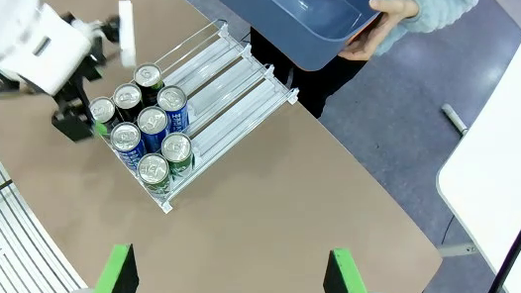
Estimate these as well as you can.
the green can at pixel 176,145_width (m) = 0.049
